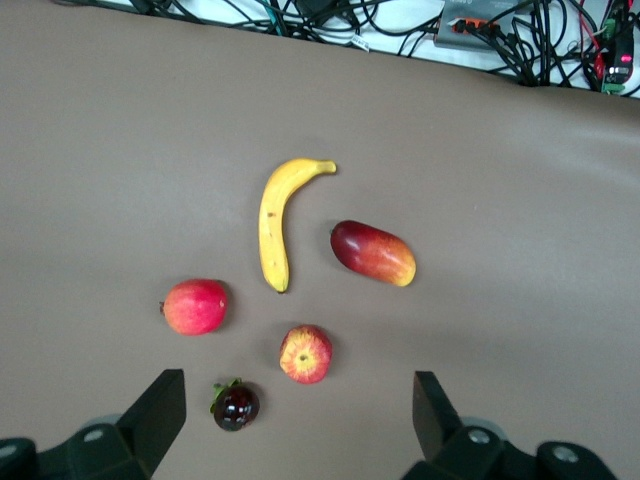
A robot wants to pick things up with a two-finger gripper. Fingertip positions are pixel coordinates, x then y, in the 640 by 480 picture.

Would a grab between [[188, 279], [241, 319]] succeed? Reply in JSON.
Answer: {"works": false, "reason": "slips"}

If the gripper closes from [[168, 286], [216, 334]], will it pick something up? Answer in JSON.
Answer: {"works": true}

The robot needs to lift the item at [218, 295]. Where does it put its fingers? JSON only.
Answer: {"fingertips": [[183, 276], [211, 337]]}

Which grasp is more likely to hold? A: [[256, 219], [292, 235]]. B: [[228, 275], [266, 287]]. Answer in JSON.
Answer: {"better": "A", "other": "misses"}

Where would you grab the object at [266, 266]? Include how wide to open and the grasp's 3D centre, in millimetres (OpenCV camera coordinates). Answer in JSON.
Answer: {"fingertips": [[255, 206], [293, 222]], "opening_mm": 56, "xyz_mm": [-68, -42, 542]}

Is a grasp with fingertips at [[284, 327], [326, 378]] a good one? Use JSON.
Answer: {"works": true}

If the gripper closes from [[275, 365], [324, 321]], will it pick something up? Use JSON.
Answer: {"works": true}

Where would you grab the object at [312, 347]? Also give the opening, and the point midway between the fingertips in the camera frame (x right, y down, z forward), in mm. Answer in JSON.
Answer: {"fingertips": [[274, 344], [337, 359]], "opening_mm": 87, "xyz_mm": [-22, 144, 516]}

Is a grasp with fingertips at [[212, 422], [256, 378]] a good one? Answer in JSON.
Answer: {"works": true}

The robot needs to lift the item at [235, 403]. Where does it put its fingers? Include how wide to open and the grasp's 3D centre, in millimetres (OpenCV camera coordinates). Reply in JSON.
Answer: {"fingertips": [[210, 385], [263, 418]], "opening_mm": 86, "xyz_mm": [-119, 218, 532]}

